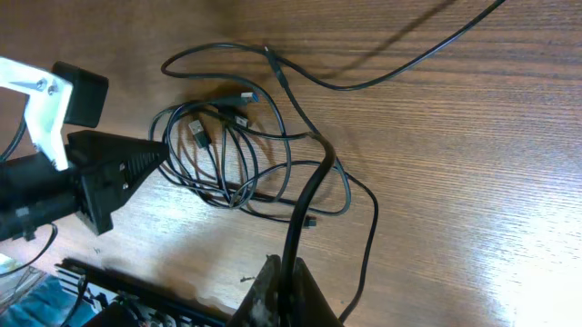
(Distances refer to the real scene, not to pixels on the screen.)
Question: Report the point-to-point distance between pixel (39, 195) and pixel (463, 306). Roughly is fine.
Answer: about 0.36 meters

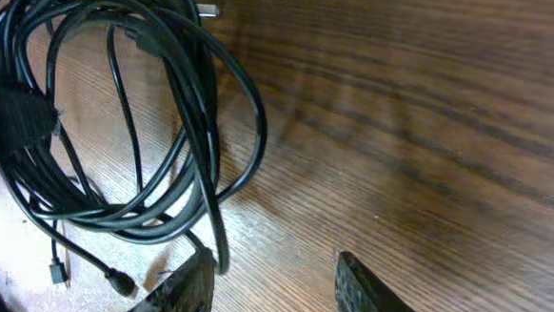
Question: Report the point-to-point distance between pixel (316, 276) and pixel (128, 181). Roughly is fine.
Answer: about 0.14 meters

